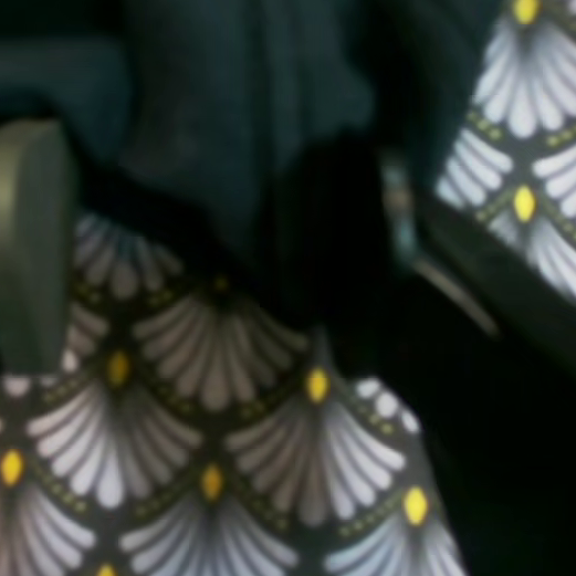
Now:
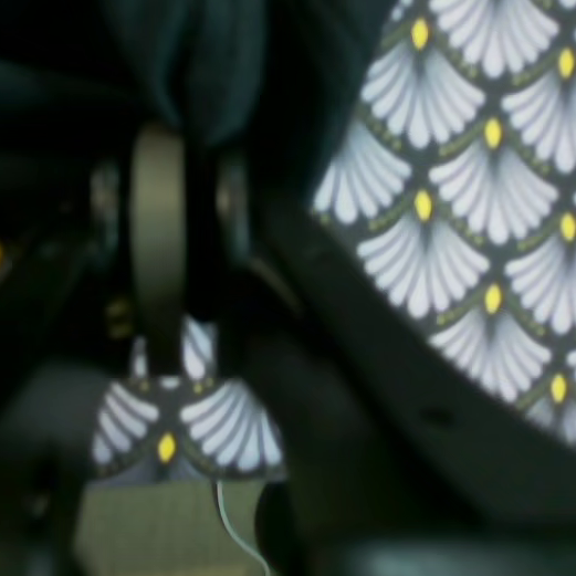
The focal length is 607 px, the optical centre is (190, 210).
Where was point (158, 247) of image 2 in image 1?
moved
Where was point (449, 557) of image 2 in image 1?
on the gripper
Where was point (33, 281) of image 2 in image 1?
on the gripper
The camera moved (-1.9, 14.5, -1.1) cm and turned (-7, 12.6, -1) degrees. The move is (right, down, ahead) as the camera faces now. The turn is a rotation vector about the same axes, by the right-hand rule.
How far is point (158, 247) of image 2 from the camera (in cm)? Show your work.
Match in image 1: it moved, so can't triangulate
Estimated depth ≈ 9.4 cm
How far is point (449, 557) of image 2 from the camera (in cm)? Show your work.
Match in image 1: it moves with the camera, so can't triangulate
Estimated depth ≈ 3.8 cm
